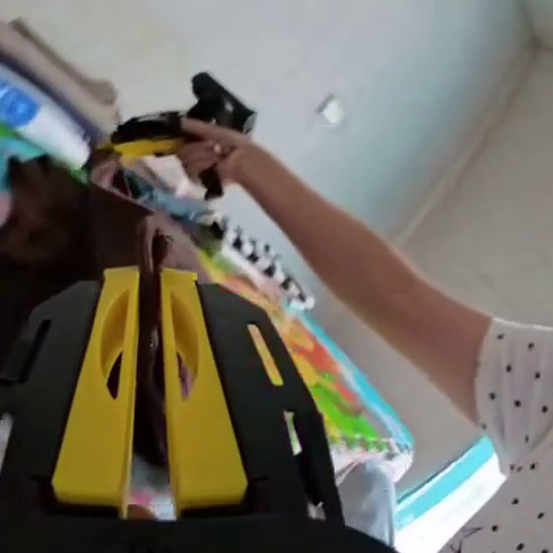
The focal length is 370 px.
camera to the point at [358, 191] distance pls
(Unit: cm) About 227.6 cm from the camera.
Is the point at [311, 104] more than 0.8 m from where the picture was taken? Yes.
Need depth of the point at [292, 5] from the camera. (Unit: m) I'd estimate 1.404 m.
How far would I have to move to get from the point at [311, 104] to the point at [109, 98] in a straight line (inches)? Straight line: 39.5 in.
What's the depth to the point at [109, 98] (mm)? Estimated at 1115 mm.
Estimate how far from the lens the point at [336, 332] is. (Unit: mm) The camera is 2772 mm from the point at [336, 332].
